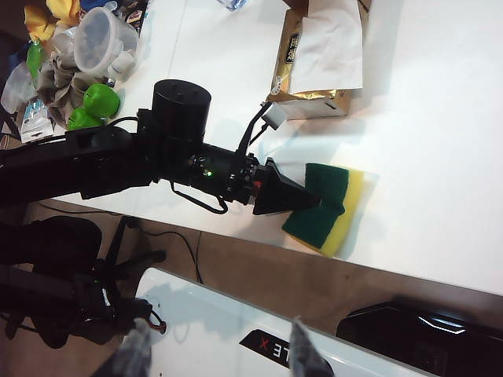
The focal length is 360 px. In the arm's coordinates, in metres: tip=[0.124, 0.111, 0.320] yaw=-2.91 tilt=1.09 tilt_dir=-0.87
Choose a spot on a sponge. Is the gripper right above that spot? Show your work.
Sponge: at (320, 227)
Where the gripper would land: (478, 328)
Offset right in the picture ≈ -0.134 m
Offset up in the picture ≈ 0.103 m
Picture right, in the arm's axes = (cos(yaw), sin(yaw)) = (cos(-2.91), sin(-2.91)) = (-0.973, -0.230)
Picture up, in the arm's axes = (-sin(yaw), cos(yaw)) = (0.230, -0.973)
Move = offset right * picture right + offset up * picture up = -0.134 * (-0.973, -0.230) + 0.103 * (0.230, -0.973) = (0.154, -0.069) m
Goal = tip + move = (0.124, 0.111) + (0.154, -0.069) = (0.278, 0.042) m
Distance to move = sqrt(0.154^2 + (-0.069)^2) = 0.169 m
Lined up (within 0.02 m)? 0.169 >= 0.02, so no
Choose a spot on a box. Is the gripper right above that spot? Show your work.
Box: at (315, 104)
Where the gripper would land: (478, 328)
Offset right in the picture ≈ -0.120 m
Offset up in the picture ≈ 0.250 m
Picture right, in the arm's axes = (cos(yaw), sin(yaw)) = (cos(-2.91), sin(-2.91)) = (-0.973, -0.230)
Picture up, in the arm's axes = (-sin(yaw), cos(yaw)) = (0.230, -0.973)
Move = offset right * picture right + offset up * picture up = -0.120 * (-0.973, -0.230) + 0.250 * (0.230, -0.973) = (0.174, -0.216) m
Goal = tip + move = (0.124, 0.111) + (0.174, -0.216) = (0.298, -0.105) m
Distance to move = sqrt(0.174^2 + (-0.216)^2) = 0.277 m
Lined up (within 0.02 m)? 0.277 >= 0.02, so no
